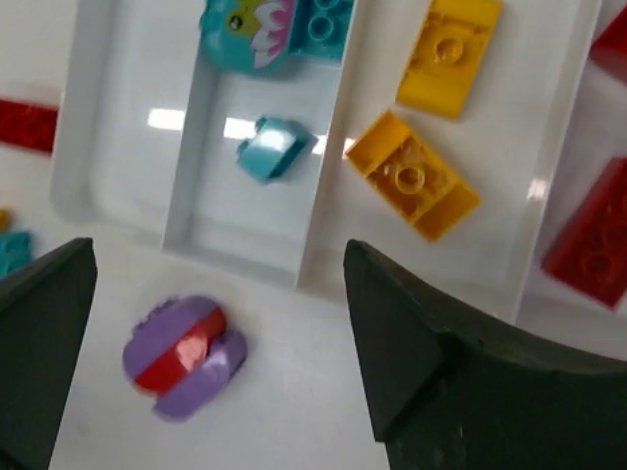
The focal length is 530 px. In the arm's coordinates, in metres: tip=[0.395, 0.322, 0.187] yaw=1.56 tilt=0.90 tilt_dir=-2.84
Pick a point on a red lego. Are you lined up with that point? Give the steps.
Red lego: pixel (603, 248)
Going straight down, the gripper lands at: (330, 212)
Offset right in the image ≈ 0.127 m
Offset up in the image ≈ -0.011 m
Image right, in the arm's axes = (cos(yaw), sin(yaw)) = (cos(1.56), sin(1.56)) = (0.011, 1.000)
Image up, in the arm's axes = (-sin(yaw), cos(yaw)) = (-1.000, 0.011)
Move = offset right × image right + offset up × image up = 0.127 × (0.011, 1.000) + (-0.011) × (-1.000, 0.011) = (0.012, 0.127) m
Goal = tip + move = (0.395, 0.322) + (0.012, 0.127) = (0.407, 0.449) m
Length of the move = √(0.012² + 0.127²) = 0.128 m
Lined up (within 0.02 m)? 0.128 ≥ 0.02, so no
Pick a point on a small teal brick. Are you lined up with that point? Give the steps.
Small teal brick: pixel (2, 252)
Going straight down, the gripper lands at: (330, 212)
Offset right in the image ≈ -0.214 m
Offset up in the image ≈ -0.032 m
Image right, in the arm's axes = (cos(yaw), sin(yaw)) = (cos(1.56), sin(1.56)) = (0.011, 1.000)
Image up, in the arm's axes = (-sin(yaw), cos(yaw)) = (-1.000, 0.011)
Move = offset right × image right + offset up × image up = -0.214 × (0.011, 1.000) + (-0.032) × (-1.000, 0.011) = (0.030, -0.214) m
Goal = tip + move = (0.395, 0.322) + (0.030, -0.214) = (0.425, 0.108) m
Length of the move = √(0.030² + (-0.214)²) = 0.216 m
Lined up (within 0.02 m)? 0.216 ≥ 0.02, so no
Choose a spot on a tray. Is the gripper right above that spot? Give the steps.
Tray: pixel (153, 125)
Going straight down, the gripper lands at: (330, 212)
Offset right in the image ≈ -0.112 m
Offset up in the image ≈ 0.051 m
Image right, in the arm's axes = (cos(yaw), sin(yaw)) = (cos(1.56), sin(1.56)) = (0.011, 1.000)
Image up, in the arm's axes = (-sin(yaw), cos(yaw)) = (-1.000, 0.011)
Move = offset right × image right + offset up × image up = -0.112 × (0.011, 1.000) + 0.051 × (-1.000, 0.011) = (-0.052, -0.111) m
Goal = tip + move = (0.395, 0.322) + (-0.052, -0.111) = (0.343, 0.211) m
Length of the move = √((-0.052)² + (-0.111)²) = 0.123 m
Lined up (within 0.02 m)? 0.123 ≥ 0.02, so no
